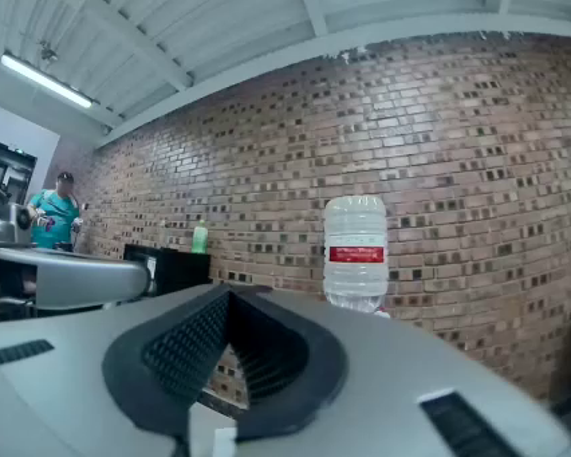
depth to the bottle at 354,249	0.733 m
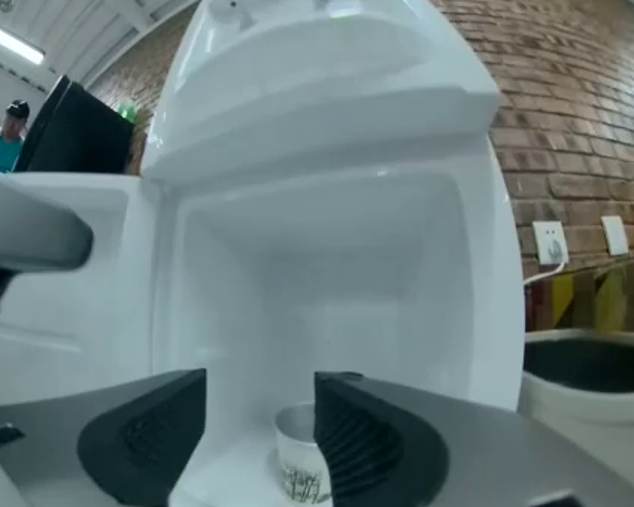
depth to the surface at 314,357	0.304 m
